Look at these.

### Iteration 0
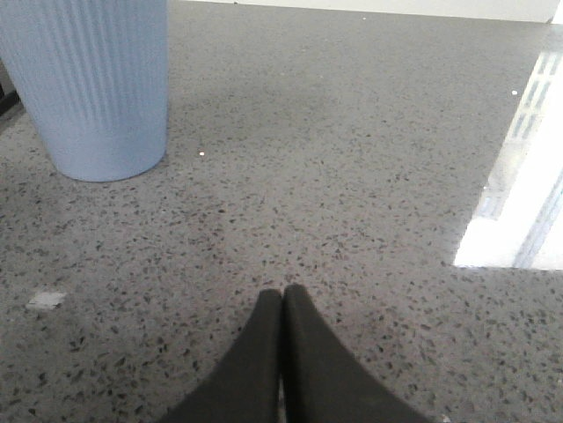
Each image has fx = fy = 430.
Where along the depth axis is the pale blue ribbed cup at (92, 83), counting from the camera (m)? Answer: 0.176m
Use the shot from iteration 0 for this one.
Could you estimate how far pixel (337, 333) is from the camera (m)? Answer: 0.150m
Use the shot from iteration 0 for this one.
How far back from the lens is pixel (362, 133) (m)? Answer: 0.268m

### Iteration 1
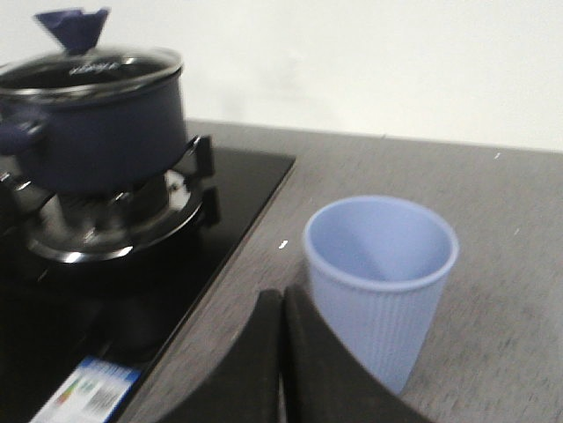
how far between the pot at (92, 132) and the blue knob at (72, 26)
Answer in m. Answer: 0.103m
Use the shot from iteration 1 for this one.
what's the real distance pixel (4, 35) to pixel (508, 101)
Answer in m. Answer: 0.791m
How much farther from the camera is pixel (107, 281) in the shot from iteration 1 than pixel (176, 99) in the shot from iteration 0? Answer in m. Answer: 0.082m
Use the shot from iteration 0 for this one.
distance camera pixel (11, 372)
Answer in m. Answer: 0.132m
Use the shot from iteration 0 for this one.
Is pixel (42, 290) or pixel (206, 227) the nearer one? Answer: pixel (42, 290)
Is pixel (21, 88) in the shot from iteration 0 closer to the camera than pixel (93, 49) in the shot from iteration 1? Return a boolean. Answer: true
